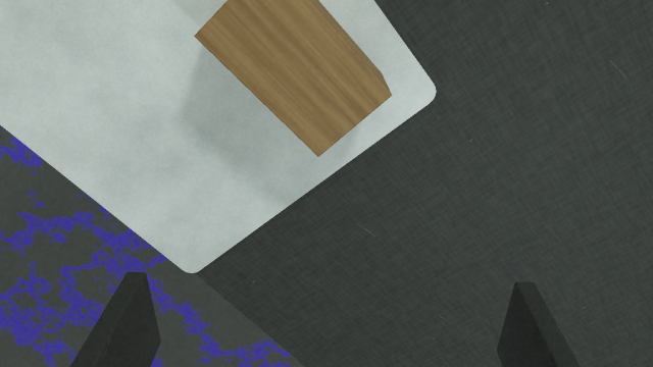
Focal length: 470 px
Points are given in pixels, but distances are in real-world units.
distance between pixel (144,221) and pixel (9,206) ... 953 mm
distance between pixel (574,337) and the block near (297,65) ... 350 mm
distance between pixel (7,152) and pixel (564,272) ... 1096 mm
